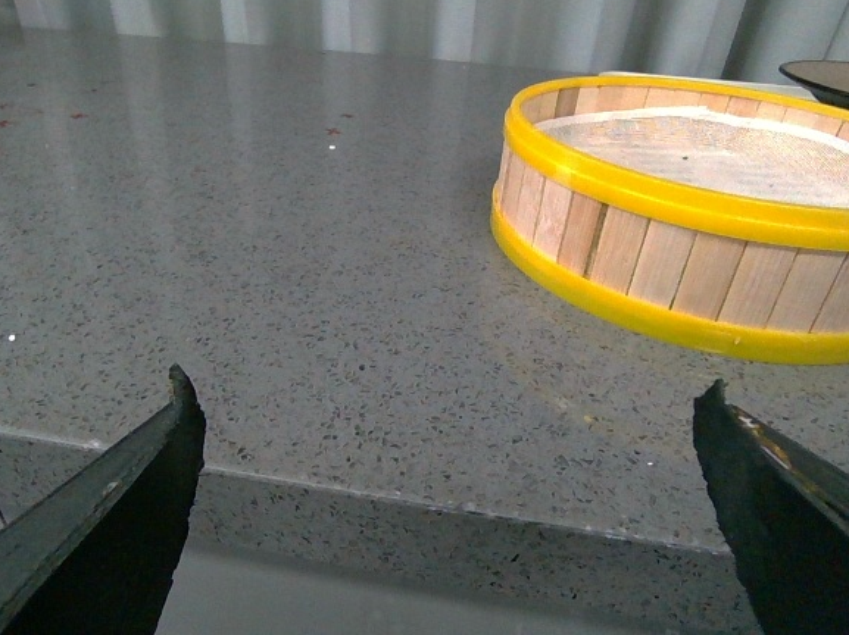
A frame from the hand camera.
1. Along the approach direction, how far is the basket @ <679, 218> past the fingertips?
12.8 centimetres
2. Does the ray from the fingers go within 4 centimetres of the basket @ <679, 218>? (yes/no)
no
